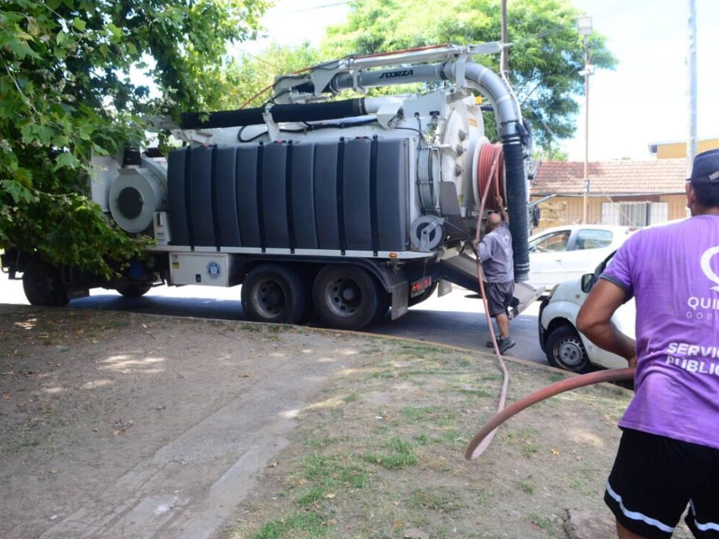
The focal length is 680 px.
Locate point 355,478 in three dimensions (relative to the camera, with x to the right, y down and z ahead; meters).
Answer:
(-0.02, 1.18, 3.85)

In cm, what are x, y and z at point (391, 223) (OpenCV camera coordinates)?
(41, -59, 870)

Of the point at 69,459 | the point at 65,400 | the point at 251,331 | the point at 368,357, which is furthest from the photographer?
the point at 251,331

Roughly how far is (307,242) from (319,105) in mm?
1893

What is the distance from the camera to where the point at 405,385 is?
18.8ft

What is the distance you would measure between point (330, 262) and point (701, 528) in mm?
7250

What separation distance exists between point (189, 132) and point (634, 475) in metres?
8.90

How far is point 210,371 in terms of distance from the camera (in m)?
6.61

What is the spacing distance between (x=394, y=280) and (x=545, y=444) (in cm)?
470

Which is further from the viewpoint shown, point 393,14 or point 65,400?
point 393,14

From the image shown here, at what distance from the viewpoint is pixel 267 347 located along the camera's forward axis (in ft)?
24.9

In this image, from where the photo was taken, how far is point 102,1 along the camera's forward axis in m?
6.39

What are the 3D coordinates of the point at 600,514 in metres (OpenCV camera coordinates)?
(1.27, 1.29, 3.56)

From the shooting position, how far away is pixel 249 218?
9659 mm

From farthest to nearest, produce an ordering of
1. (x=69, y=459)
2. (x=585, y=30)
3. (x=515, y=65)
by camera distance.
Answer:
(x=515, y=65) → (x=585, y=30) → (x=69, y=459)

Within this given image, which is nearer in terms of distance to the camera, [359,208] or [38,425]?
[38,425]

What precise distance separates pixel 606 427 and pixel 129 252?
7126mm

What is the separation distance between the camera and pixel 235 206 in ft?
31.9

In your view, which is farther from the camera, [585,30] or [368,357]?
[585,30]

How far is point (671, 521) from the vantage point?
89.4 inches

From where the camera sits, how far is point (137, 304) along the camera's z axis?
488 inches

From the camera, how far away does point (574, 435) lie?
4.71 metres

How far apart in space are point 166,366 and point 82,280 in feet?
17.2
